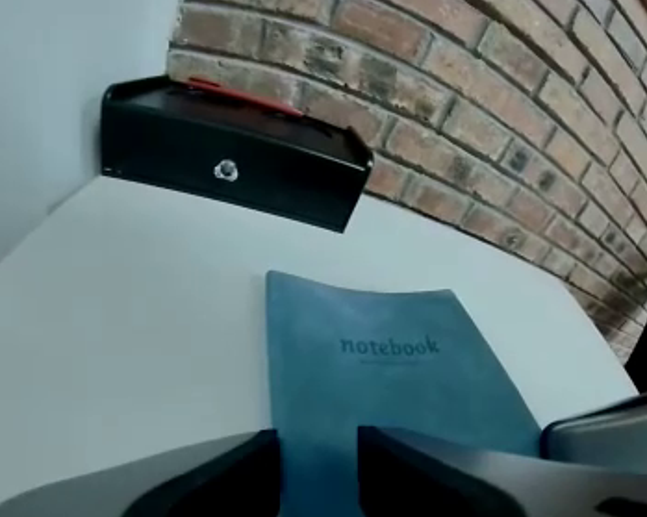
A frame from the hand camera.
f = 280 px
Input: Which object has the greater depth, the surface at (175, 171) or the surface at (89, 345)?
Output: the surface at (175, 171)
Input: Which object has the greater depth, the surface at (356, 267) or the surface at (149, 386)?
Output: the surface at (356, 267)
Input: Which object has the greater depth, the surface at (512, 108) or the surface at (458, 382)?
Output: the surface at (512, 108)
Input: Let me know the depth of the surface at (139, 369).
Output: 4.5 inches
